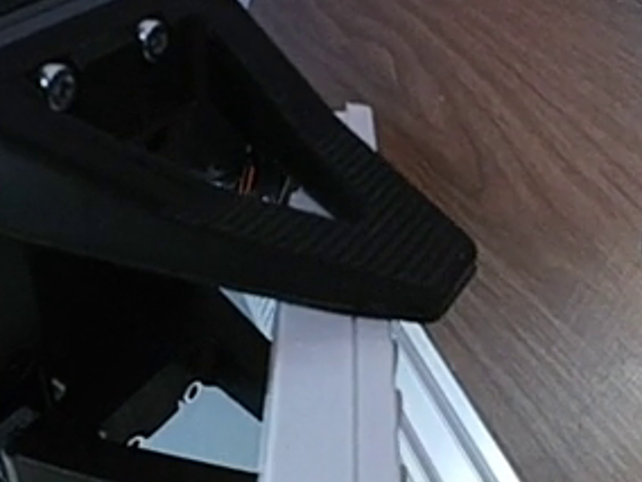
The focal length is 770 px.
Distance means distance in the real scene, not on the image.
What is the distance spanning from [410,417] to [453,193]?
115 mm

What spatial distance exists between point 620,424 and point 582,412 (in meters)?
0.020

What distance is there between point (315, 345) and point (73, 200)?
3.5 centimetres

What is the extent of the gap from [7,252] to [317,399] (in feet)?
0.209

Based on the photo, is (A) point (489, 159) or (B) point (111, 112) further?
(A) point (489, 159)

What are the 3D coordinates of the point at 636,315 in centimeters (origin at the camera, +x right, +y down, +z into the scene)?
(11.6, 2.9, 26.7)

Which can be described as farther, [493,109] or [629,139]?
[493,109]

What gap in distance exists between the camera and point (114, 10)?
0.364ft

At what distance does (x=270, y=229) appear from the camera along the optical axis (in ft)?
0.316

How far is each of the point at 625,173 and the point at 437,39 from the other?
0.166 meters

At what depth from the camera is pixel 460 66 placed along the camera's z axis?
0.391 m

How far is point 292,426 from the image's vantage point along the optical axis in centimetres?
8.4

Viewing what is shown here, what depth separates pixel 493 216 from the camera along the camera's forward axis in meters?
0.352

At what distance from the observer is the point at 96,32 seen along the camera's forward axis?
0.108 metres

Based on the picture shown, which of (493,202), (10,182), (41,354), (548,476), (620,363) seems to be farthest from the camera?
(493,202)

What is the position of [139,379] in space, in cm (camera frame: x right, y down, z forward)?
(-3.5, 2.7, 14.6)

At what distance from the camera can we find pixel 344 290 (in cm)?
9.8

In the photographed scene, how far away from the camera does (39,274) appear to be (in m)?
0.130

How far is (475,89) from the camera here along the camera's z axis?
0.377 metres

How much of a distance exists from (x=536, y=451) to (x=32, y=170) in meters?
0.264

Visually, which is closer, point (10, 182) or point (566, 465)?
point (10, 182)

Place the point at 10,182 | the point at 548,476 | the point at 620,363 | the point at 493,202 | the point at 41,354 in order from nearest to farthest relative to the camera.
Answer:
the point at 10,182
the point at 41,354
the point at 620,363
the point at 548,476
the point at 493,202

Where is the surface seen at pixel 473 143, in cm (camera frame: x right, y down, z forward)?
(7.5, -4.7, 37.1)
